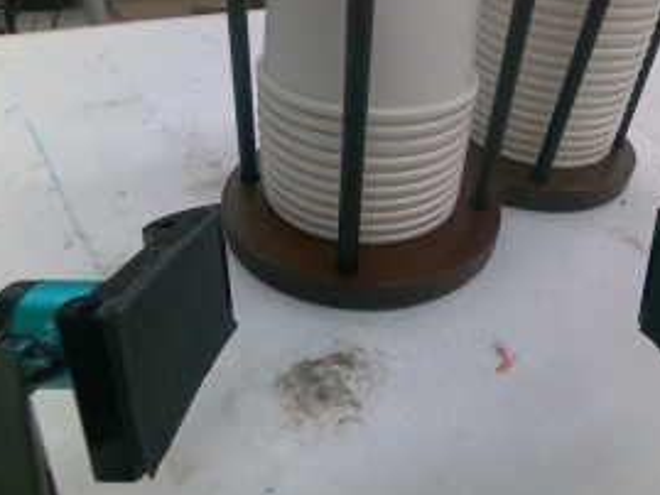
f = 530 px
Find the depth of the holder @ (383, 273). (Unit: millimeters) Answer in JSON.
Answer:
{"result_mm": 173}
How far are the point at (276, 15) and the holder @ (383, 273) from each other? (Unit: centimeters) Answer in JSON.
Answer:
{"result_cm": 8.6}
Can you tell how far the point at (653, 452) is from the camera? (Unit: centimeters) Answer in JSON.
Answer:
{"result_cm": 13.5}
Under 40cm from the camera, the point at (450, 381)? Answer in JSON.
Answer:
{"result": true}
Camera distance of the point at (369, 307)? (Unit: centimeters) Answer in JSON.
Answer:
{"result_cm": 17.4}
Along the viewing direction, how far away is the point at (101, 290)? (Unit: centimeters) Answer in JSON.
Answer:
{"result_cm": 7.6}
